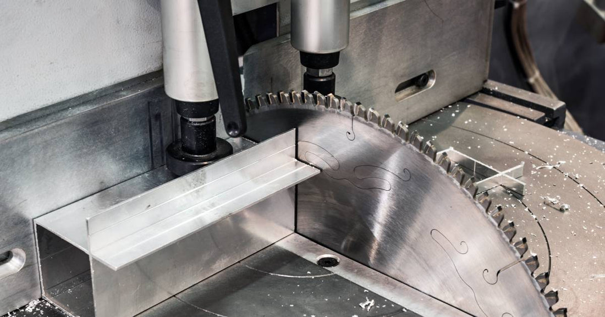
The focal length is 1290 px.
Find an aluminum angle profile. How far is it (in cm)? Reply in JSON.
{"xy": [193, 202], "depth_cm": 115.8}
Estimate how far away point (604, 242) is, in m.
1.272
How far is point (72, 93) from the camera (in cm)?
114.5
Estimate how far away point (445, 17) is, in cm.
152.1
